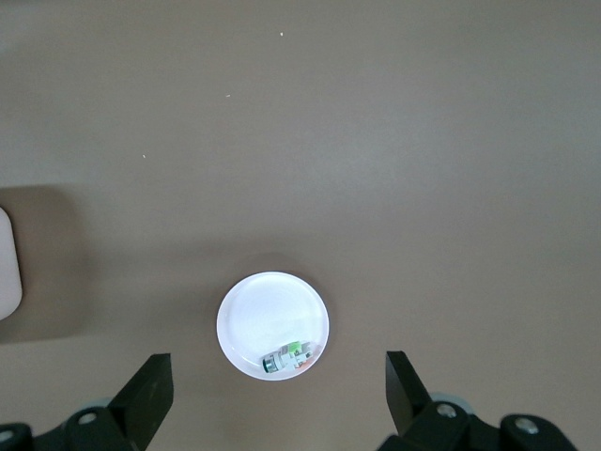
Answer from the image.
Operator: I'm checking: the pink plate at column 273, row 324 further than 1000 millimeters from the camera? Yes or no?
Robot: No
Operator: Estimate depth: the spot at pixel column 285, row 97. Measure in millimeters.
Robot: 575 millimeters
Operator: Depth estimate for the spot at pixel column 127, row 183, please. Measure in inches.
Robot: 23.0 inches
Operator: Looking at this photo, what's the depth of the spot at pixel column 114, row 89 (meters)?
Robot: 0.571 meters
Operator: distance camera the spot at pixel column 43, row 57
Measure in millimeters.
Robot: 565 millimeters
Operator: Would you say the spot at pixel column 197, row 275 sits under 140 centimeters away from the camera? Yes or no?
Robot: Yes
